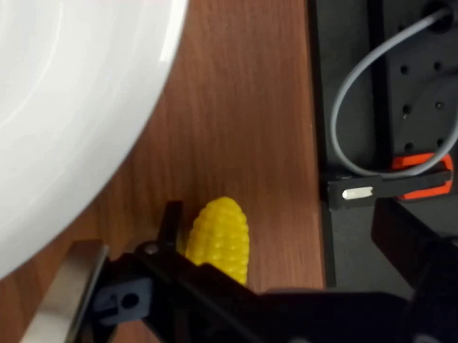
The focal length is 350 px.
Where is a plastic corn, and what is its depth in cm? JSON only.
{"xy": [218, 242], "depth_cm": 14.9}
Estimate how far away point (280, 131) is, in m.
0.18
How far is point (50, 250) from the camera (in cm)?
15.9
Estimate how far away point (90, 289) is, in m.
0.09
